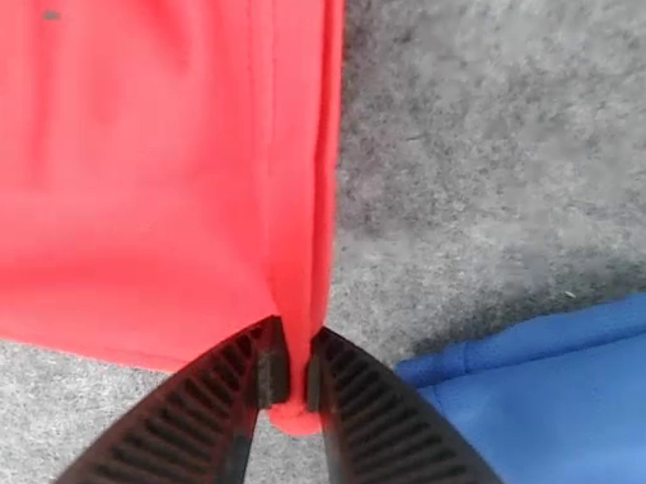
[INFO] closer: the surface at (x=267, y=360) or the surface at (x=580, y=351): surface at (x=267, y=360)
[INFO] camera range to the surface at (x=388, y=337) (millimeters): 184
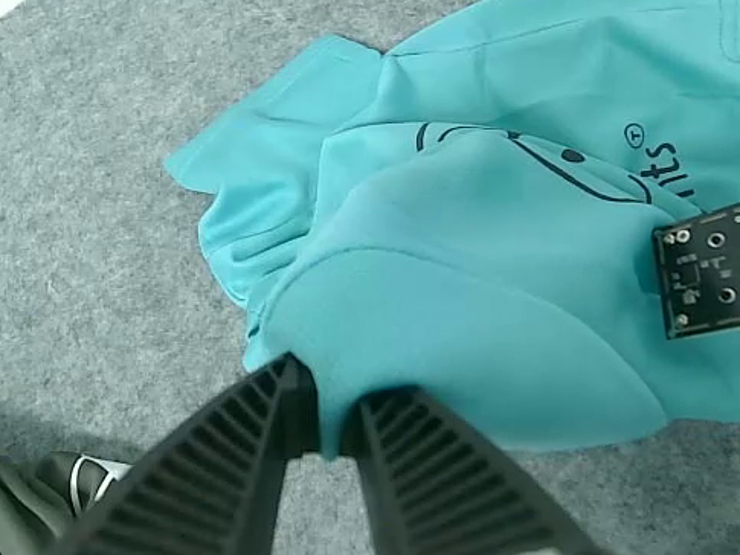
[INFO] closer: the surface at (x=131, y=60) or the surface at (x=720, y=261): surface at (x=720, y=261)
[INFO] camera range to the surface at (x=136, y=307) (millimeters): 364
